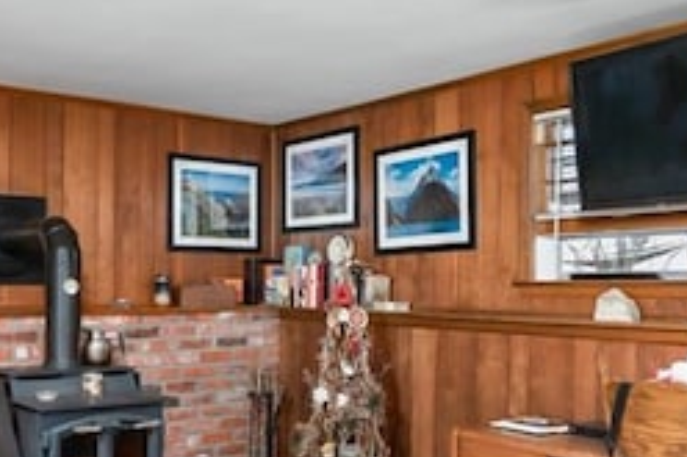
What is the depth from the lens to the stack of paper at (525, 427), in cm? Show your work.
Edges: (490, 421), (572, 430)
Real size across the view: about 32.6 cm
Apparent size = sqrt((572 - 490)^2 + (430 - 421)^2) = 82 px
Focal length: about 860 px
Distance = focal length * real size / apparent size = 860 * 32.6 / 82 = 341.9 cm
